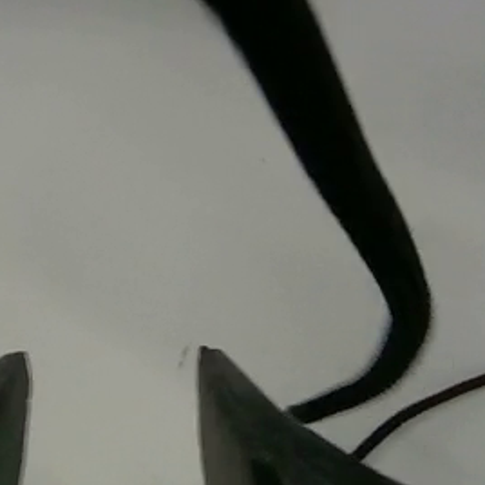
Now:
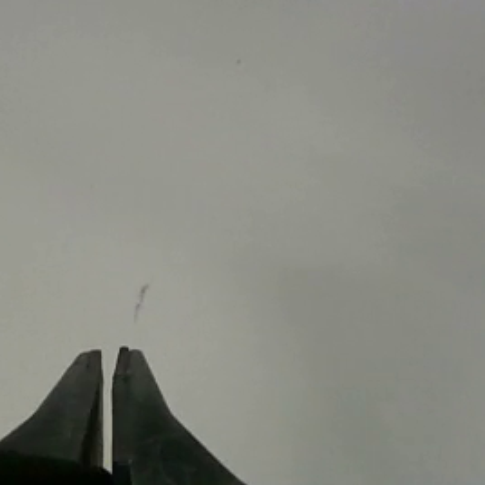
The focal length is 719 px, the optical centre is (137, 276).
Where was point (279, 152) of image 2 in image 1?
[297, 238]
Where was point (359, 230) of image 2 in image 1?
[363, 305]
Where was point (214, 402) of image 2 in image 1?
hidden
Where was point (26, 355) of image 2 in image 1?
[81, 402]
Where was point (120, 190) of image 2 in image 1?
[161, 263]
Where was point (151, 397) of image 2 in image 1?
on the gripper
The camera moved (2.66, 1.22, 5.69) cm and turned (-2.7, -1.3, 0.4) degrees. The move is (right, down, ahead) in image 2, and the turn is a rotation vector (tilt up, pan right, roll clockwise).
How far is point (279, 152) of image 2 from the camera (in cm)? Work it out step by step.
In image 1: (297, 238)
Lens distortion: small
Corrected for the turn = (297, 238) rotated by (2.7, 1.3, -0.4) degrees = (314, 202)
Parallax in y = 202 - 152 = 50 px
Pixels from centre = 202 - 276 = -74 px
Depth = (focal length · move down - pixels from centre · move ahead) / parallax = (719 · 1.22 - (-74) · 5.69) / 50 = (877.18 - (-421.06)) / 50 = 1298.24 / 50 = 26.0 cm
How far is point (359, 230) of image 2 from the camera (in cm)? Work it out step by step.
In image 1: (363, 305)
Lens distortion: small
Corrected for the turn = (363, 305) rotated by (2.7, 1.3, -0.4) degrees = (381, 270)
Parallax in y = 270 - 230 = 40 px
Pixels from centre = 270 - 276 = -6 px
Depth = (focal length · move down - pixels from centre · move ahead) / parallax = (719 · 1.22 - (-6) · 5.69) / 40 = (877.18 - (-34.14)) / 40 = 911.32 / 40 = 22.8 cm
